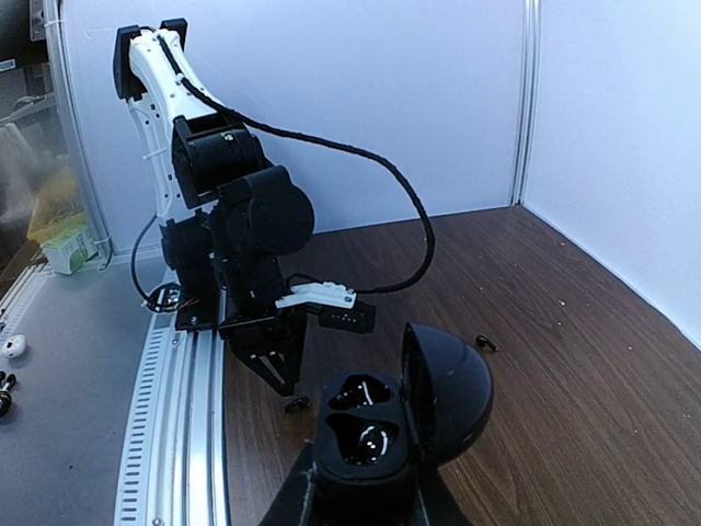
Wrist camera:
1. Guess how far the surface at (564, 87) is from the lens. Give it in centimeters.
roughly 66.6 centimeters
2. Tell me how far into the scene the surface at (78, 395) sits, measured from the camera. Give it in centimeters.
roughly 39.6 centimeters
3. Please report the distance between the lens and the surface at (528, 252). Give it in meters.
roughly 0.680 meters
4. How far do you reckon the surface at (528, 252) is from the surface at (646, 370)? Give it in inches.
roughly 13.3 inches
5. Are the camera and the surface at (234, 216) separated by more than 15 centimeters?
yep
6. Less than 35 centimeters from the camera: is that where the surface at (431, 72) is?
nope
